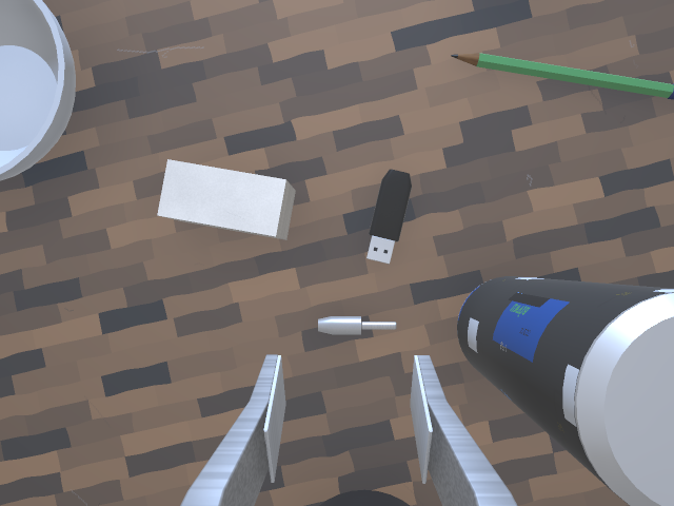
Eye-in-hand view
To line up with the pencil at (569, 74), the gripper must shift right.
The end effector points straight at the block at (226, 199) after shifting 5.6cm to the left and 3.5cm up.
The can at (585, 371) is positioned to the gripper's right.
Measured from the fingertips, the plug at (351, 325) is 6.9cm away.
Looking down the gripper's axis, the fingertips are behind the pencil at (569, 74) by 12.7cm.
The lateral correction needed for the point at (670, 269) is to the right.
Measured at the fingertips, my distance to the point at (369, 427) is 9.0cm.
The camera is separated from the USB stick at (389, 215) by 22.8cm.
